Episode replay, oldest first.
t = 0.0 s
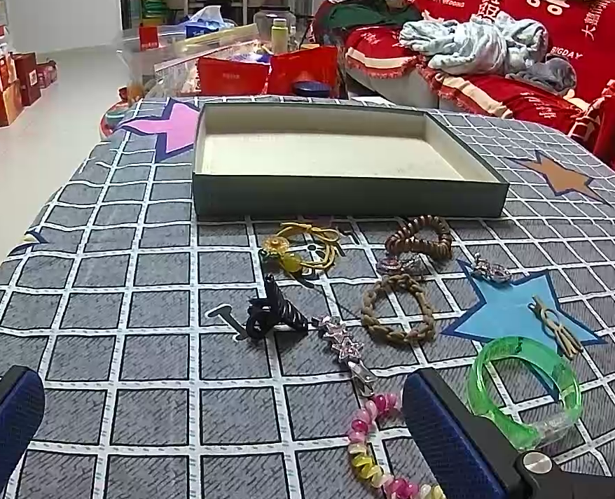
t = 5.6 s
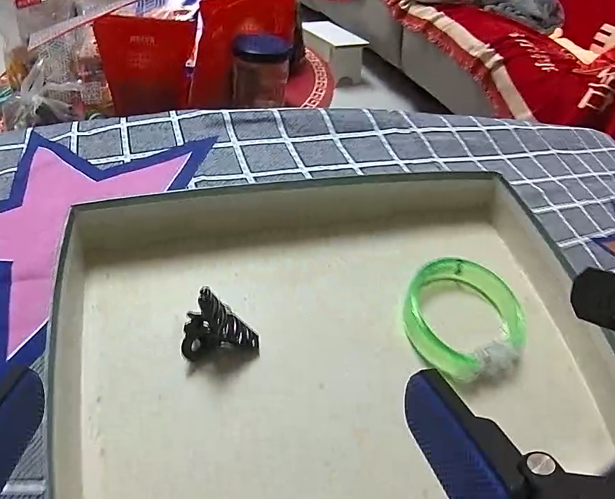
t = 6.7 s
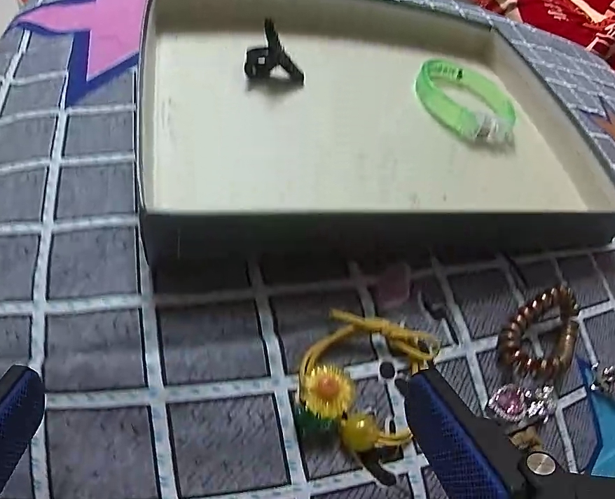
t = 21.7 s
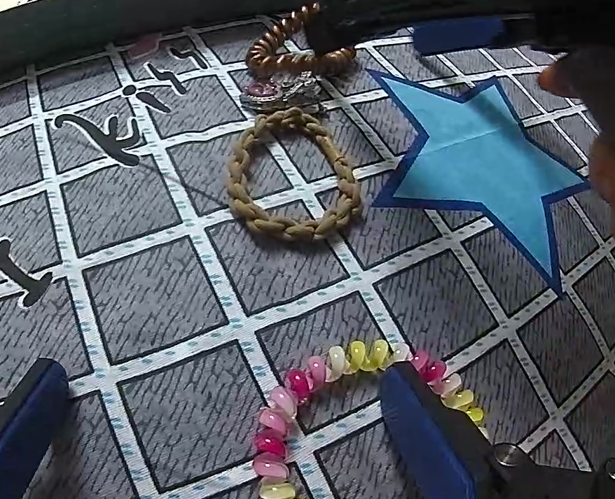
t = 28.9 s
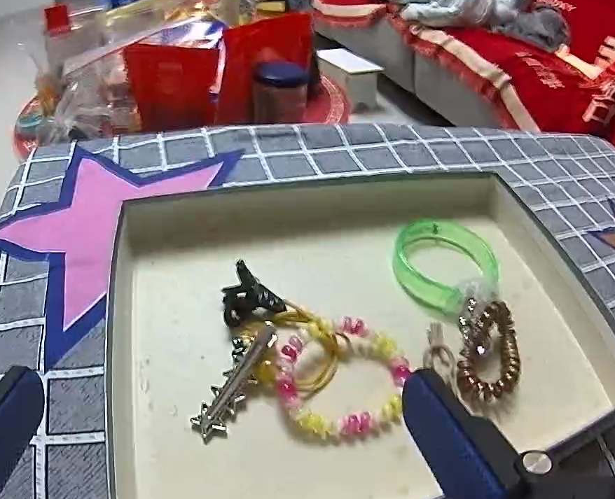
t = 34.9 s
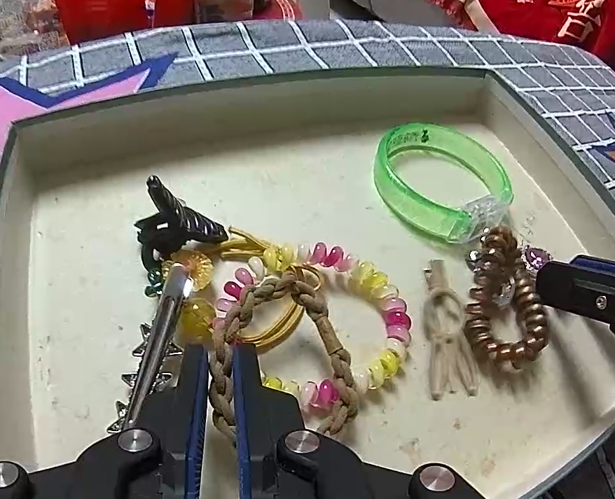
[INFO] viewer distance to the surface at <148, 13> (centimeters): 50.7
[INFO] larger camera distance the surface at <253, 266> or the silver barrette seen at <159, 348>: surface at <253, 266>
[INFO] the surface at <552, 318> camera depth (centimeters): 17.9
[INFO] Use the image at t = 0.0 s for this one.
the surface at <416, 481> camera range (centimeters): 17.6
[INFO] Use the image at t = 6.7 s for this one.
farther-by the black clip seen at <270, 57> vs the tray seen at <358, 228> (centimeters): 6.9
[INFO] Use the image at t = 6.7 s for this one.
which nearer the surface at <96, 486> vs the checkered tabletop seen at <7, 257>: surface at <96, 486>
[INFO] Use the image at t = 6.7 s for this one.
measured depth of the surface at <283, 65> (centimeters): 23.7
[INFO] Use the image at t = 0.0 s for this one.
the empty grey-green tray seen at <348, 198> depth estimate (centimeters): 35.5
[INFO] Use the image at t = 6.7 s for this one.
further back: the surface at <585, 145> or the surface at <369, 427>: surface at <585, 145>
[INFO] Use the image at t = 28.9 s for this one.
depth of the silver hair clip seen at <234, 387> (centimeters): 19.8
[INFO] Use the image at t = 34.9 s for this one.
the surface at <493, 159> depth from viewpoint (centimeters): 21.7
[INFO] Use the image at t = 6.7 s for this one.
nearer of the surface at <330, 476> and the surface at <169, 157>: surface at <330, 476>
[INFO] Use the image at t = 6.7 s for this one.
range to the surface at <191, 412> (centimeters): 13.5
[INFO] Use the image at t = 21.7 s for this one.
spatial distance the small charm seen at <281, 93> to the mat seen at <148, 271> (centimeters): 9.7
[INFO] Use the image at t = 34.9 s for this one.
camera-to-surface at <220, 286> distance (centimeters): 15.9
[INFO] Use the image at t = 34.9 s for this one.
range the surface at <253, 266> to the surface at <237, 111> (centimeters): 8.8
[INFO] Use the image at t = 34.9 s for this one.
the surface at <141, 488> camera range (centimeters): 6.5
